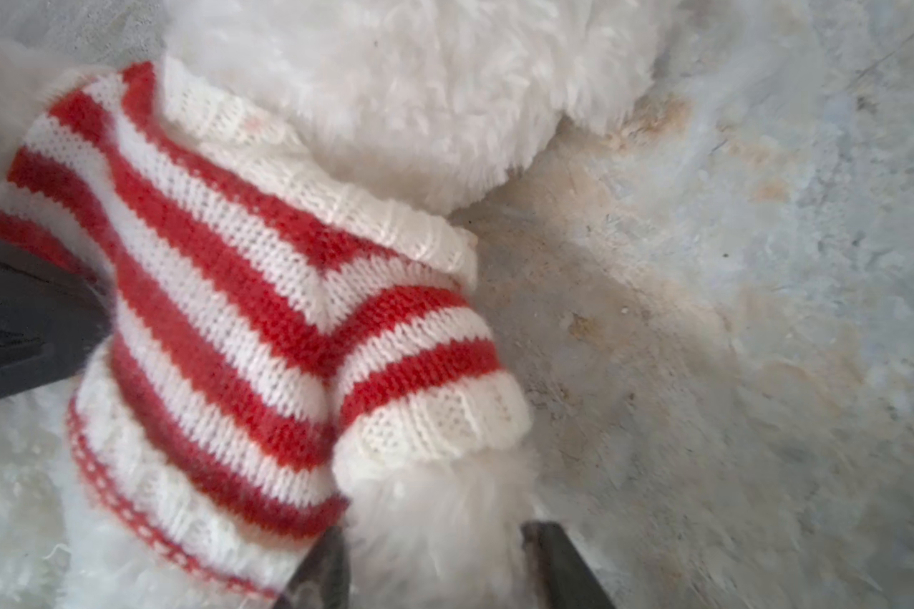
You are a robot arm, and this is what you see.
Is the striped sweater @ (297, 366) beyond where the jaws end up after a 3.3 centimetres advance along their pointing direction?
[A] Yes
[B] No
[B]
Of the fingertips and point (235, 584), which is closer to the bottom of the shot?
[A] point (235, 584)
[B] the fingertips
[A]
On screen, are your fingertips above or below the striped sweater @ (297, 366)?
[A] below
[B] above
[A]
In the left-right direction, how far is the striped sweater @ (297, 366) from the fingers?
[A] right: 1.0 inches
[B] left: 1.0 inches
[B]
